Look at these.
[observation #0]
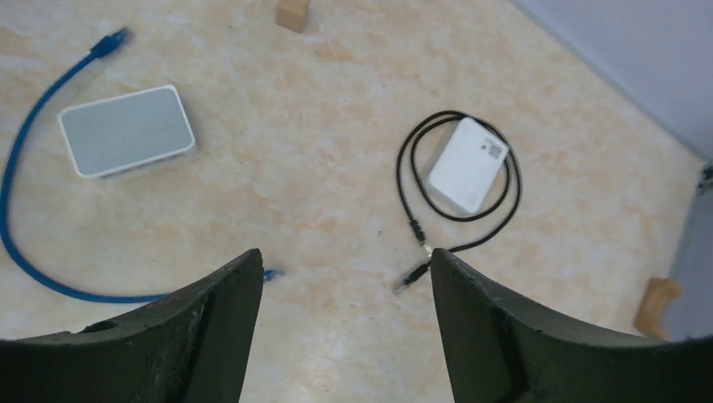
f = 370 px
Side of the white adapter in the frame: right.
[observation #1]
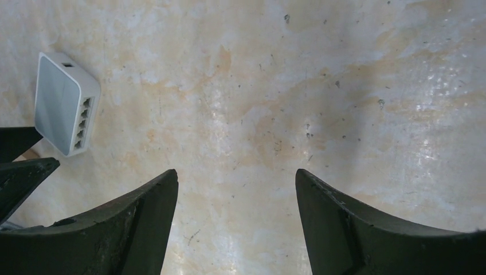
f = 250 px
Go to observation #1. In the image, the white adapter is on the left.
